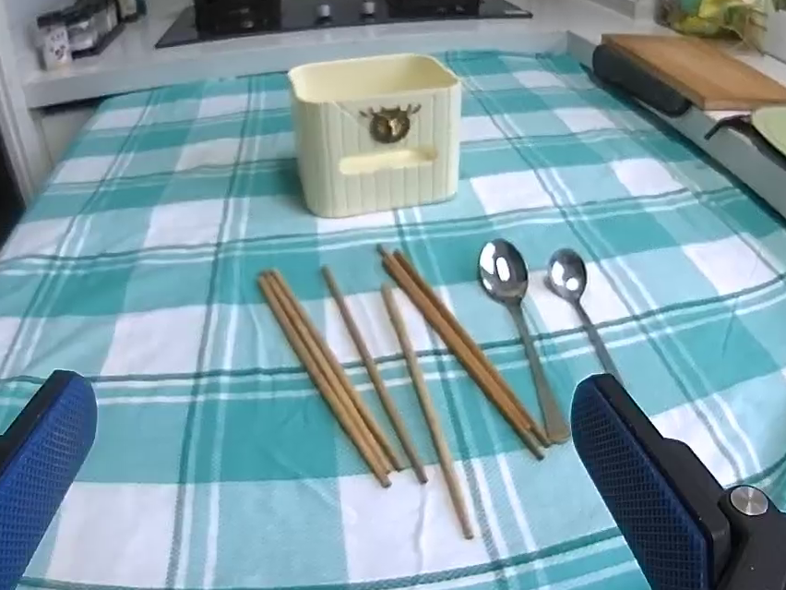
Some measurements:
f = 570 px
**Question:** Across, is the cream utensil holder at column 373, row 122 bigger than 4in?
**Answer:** yes

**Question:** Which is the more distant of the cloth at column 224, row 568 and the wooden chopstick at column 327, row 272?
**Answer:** the wooden chopstick

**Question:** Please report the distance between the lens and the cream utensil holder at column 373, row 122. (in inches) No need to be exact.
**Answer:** 21in

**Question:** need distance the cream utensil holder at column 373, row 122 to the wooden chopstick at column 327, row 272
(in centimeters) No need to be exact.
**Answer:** 14cm

